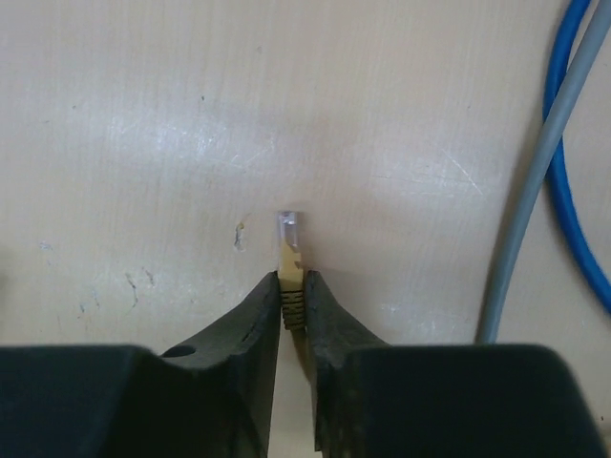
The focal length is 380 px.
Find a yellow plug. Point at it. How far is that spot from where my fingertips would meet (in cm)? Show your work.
Where the fingertips would meet: pixel (294, 280), depth ≈ 14.9 cm
Yellow plug: pixel (289, 266), depth ≈ 14.1 cm
Forward = object depth - fingertip depth = 14.1 - 14.9 = -0.8 cm
Right of the fingertips ≈ -0.1 cm
Down from the fingertips ≈ -0.6 cm
Distance = √(forward² + right² + down²) = √((-0.8)² + (-0.1)² + (-0.6)²) = 1.0 cm
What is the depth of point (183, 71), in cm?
14.4
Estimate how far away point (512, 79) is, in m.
0.138
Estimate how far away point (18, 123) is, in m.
0.151
